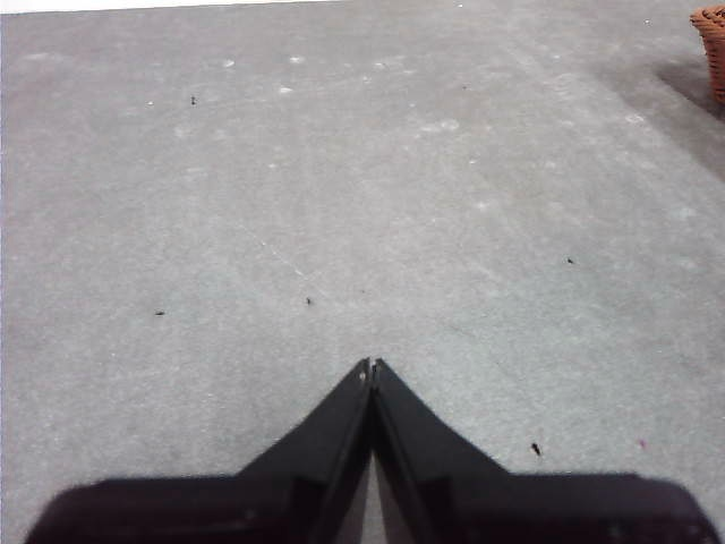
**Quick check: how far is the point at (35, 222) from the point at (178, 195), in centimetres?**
8

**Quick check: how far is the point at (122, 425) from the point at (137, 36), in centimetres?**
49

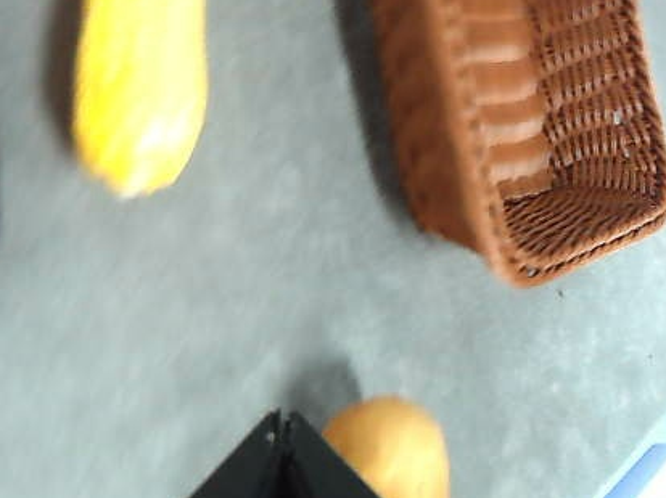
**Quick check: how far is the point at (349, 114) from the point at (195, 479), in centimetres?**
19

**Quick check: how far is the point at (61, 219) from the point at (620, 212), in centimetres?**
30

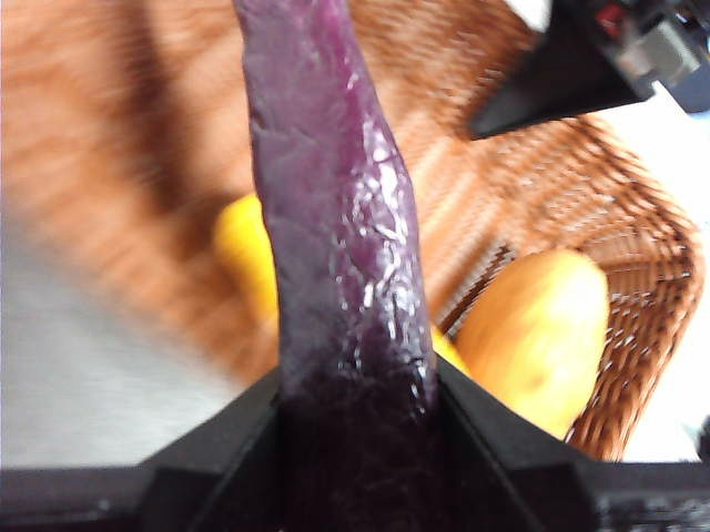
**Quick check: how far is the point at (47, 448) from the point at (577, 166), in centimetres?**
33

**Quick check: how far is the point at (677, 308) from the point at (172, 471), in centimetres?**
29

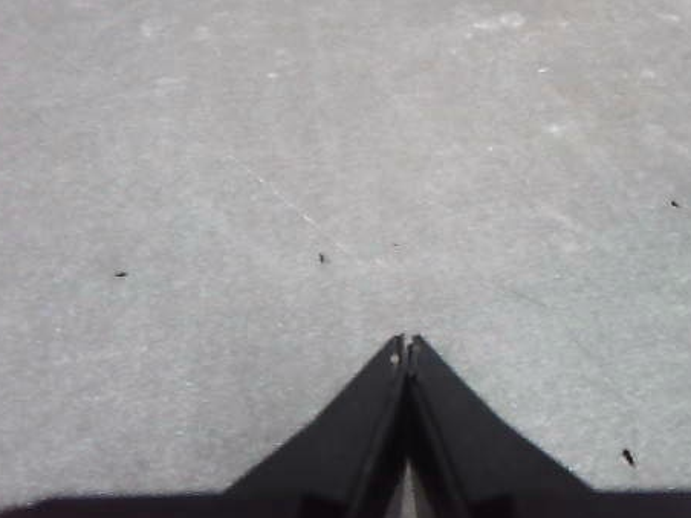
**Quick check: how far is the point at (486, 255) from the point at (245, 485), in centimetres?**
19

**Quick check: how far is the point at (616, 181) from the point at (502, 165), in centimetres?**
5

